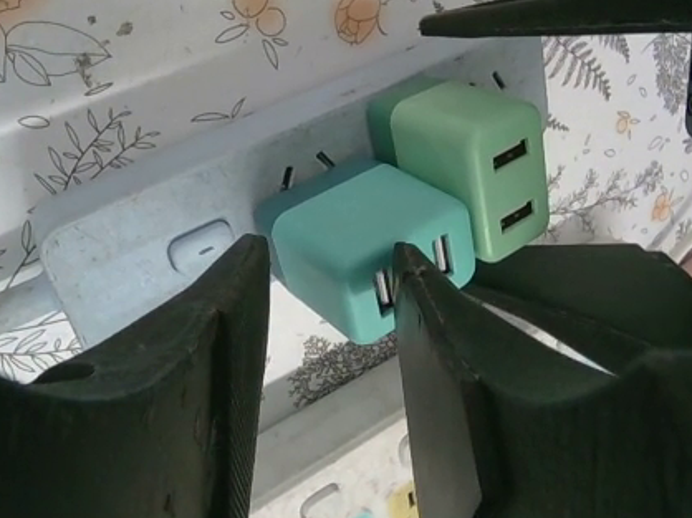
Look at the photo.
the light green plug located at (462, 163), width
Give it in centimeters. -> The width across the light green plug located at (462, 163) works out to 3.1 cm.
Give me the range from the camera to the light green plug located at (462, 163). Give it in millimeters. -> In camera coordinates, the light green plug located at (462, 163) has a depth of 160 mm.
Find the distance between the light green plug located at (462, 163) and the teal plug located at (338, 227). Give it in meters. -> In the real scene, the light green plug located at (462, 163) and the teal plug located at (338, 227) are separated by 0.034 m, point to point.
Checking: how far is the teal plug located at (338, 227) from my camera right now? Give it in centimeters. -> The distance between the lens and the teal plug located at (338, 227) is 16.0 cm.
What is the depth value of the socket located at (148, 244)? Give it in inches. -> Measured from the camera, the socket located at (148, 244) is 6.6 in away.
